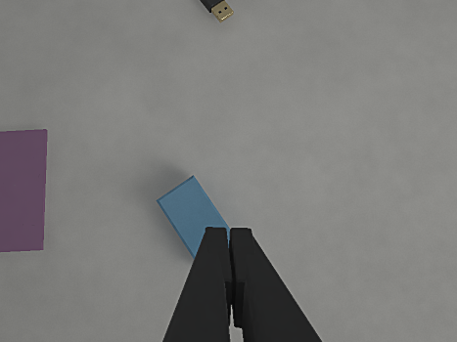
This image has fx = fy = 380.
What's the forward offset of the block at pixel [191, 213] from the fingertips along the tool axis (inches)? ~4.1 in.
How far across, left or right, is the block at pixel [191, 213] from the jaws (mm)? 13 mm left.
